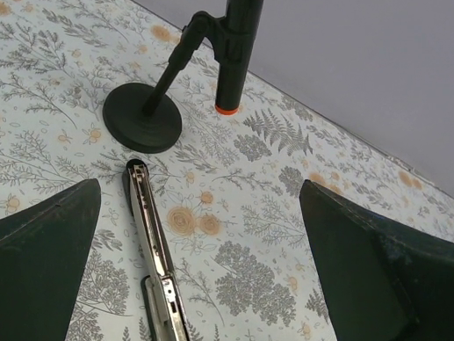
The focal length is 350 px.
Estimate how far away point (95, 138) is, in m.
0.442
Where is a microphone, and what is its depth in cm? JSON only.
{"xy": [141, 116], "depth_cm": 47.4}
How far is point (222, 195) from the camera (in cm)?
49.1
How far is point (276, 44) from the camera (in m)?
0.664
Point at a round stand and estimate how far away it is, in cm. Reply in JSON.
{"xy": [149, 135], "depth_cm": 46.7}
